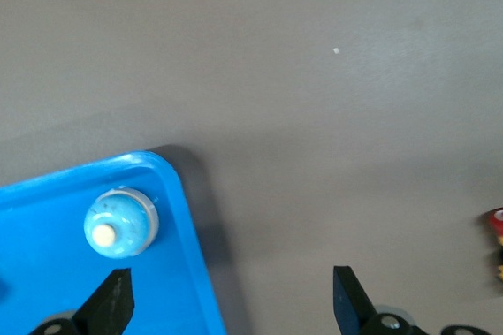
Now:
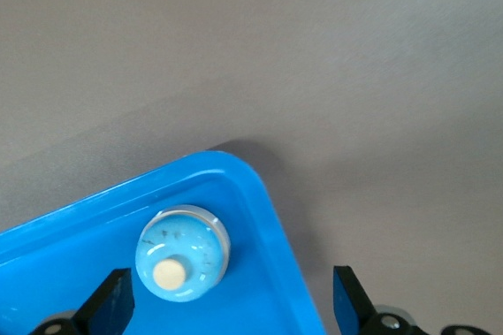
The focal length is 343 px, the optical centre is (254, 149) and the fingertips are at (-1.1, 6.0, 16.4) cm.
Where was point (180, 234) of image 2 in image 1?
[116, 209]
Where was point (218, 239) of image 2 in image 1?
[147, 216]
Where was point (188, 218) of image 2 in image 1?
[127, 198]
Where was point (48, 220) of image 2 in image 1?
[24, 185]
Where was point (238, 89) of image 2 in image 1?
[176, 107]
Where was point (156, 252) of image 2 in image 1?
[98, 219]
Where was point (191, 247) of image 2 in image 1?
[122, 219]
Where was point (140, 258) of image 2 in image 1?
[87, 222]
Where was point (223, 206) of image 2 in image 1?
[156, 193]
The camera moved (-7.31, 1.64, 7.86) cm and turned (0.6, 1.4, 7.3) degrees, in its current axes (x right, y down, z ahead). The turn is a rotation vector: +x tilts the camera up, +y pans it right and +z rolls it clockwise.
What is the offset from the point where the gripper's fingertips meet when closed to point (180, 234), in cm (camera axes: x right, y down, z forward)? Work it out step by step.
Same point in image 1: (116, 209)
Lens distortion: small
Without the rotation = (116, 209) rotated by (-0.6, -1.4, -7.3) degrees = (115, 231)
Parallax in x = 115 - 180 = -65 px
Pixels from centre = 115 - 254 = -139 px
Depth = (focal length × move right - pixels from centre × move ahead) / parallax = (343 × (-7.31) - (-139) × 7.86) / (-65) = (-2507.33 - (-1092.54)) / (-65) = -1414.79 / (-65) = 21.8 cm
Right of the camera = (x - centre x) × depth / focal length = (180 - 254) × 21.8 / 343 = -4.7 cm
Down from the camera = (y - centre y) × depth / focal length = (234 - 149) × 21.8 / 343 = 5.4 cm
Offset = (right, down, depth) - fingertips = (-4.7, 5.4, 21.8) - (-1.1, 6.0, 16.4) = (-3.6, -0.6, 5.4) cm
If I closed now, would that point be between the fingertips? no
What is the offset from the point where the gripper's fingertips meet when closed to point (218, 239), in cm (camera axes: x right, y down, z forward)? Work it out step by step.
Same point in image 1: (147, 216)
Lens distortion: small
Without the rotation = (147, 216) rotated by (-0.6, -1.4, -7.3) degrees = (147, 234)
Parallax in x = 147 - 218 = -71 px
Pixels from centre = 147 - 254 = -107 px
Depth = (focal length × move right - pixels from centre × move ahead) / parallax = (343 × (-7.31) - (-107) × 7.86) / (-71) = (-2507.33 - (-841.02)) / (-71) = -1666.31 / (-71) = 23.5 cm
Right of the camera = (x - centre x) × depth / focal length = (218 - 254) × 23.5 / 343 = -2.5 cm
Down from the camera = (y - centre y) × depth / focal length = (239 - 149) × 23.5 / 343 = 6.2 cm
Offset = (right, down, depth) - fingertips = (-2.5, 6.2, 23.5) - (-1.1, 6.0, 16.4) = (-1.4, 0.2, 7.1) cm
If I closed now, would that point be between the fingertips? no
